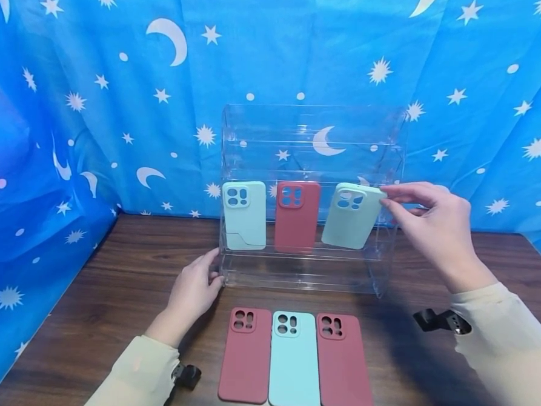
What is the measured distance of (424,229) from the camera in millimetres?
379

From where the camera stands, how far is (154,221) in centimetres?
76.5

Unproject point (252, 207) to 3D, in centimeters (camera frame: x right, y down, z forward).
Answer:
(-3.3, 0.9, 52.3)

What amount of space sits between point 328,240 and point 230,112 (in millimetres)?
319

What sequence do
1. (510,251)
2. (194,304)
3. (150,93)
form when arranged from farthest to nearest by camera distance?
(510,251) > (150,93) > (194,304)

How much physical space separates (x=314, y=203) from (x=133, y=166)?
0.421 metres

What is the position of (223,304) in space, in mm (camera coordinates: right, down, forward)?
(-91, 217, 557)

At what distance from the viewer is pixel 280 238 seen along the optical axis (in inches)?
21.78

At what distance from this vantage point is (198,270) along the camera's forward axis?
48.5cm

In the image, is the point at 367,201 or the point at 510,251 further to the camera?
the point at 510,251

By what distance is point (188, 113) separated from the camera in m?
0.548

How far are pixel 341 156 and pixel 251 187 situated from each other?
21.5cm

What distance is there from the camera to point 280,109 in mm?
534

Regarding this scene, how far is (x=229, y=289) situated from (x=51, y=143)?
1.444 ft

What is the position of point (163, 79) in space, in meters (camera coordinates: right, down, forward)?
(-0.192, -0.245, 0.508)

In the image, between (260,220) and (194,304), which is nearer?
(194,304)

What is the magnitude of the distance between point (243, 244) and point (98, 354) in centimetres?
32.4

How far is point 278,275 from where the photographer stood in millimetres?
616

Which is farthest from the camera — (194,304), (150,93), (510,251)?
(510,251)

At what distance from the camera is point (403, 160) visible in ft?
1.928

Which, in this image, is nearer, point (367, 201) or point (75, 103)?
point (367, 201)

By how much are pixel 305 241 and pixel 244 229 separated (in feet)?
0.387

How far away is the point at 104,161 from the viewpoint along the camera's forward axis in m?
0.642
